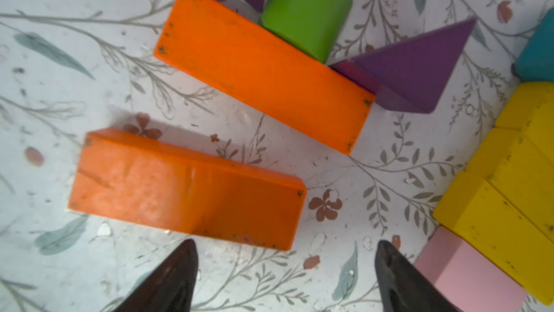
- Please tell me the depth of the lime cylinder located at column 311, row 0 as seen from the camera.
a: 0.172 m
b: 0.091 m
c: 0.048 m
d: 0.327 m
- b
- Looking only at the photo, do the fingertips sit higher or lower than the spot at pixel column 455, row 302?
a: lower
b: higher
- b
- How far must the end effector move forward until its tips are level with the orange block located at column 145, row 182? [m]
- 0.008 m.
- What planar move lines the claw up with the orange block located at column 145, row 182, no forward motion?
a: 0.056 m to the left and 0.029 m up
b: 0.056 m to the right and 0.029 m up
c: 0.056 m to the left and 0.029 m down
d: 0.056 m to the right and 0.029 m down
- a
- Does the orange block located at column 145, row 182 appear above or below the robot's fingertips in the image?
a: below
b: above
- b
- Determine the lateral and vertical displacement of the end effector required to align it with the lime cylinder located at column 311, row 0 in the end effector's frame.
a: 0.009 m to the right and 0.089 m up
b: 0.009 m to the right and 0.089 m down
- a
